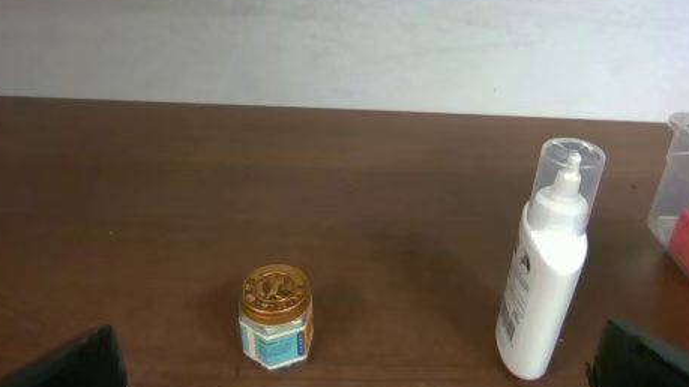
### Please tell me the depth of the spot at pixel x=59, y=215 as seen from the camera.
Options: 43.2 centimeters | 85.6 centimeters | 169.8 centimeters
43.2 centimeters

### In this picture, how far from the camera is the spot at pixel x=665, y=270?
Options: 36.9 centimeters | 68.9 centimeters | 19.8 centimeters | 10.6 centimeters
36.9 centimeters

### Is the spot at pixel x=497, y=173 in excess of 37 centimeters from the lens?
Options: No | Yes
Yes

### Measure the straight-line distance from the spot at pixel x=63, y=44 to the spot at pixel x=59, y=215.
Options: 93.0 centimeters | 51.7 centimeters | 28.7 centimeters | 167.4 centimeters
28.7 centimeters

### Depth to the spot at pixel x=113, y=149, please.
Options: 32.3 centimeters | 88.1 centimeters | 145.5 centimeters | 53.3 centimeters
53.3 centimeters

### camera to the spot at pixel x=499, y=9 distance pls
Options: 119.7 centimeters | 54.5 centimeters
54.5 centimeters

